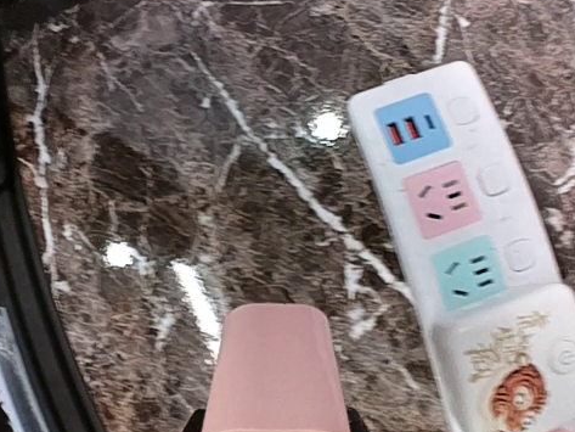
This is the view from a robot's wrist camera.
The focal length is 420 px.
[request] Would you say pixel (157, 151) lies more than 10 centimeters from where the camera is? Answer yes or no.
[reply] Yes.
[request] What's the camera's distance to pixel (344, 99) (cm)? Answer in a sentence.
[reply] Pixel (344, 99) lies at roughly 25.8 centimeters from the camera.
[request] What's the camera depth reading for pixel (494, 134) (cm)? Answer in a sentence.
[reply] Along the camera's viewing axis, pixel (494, 134) is 20.5 centimeters out.
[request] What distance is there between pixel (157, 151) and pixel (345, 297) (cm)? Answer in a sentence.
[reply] Pixel (345, 297) lies at a distance from pixel (157, 151) of about 16.1 centimeters.
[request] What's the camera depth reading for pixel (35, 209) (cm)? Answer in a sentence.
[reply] Looking through the camera, pixel (35, 209) is about 29.5 centimeters away.
